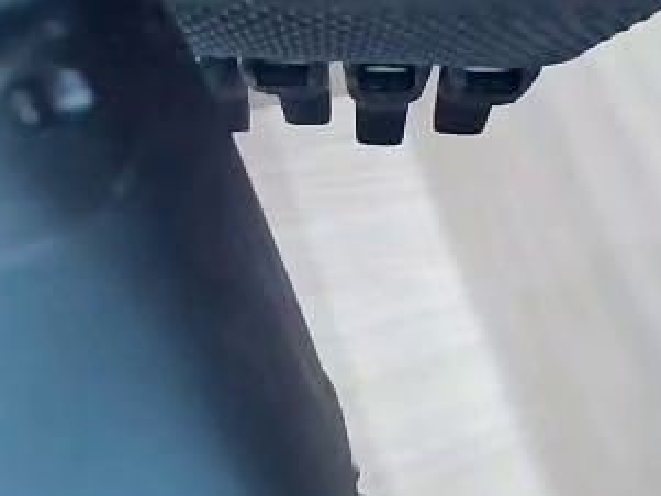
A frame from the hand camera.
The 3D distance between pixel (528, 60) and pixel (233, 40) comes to 3.5 cm.
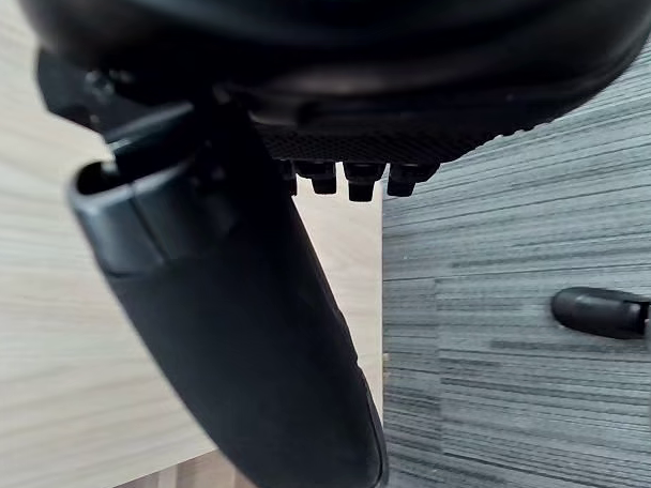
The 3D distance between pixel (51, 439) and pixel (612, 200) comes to 72.7 cm.
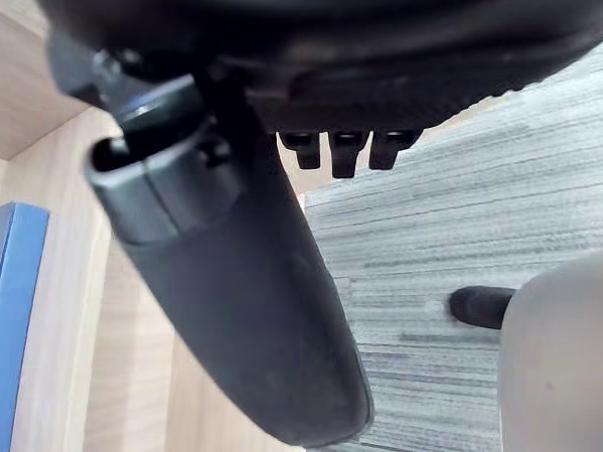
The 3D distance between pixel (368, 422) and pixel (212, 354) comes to 5.4 cm.
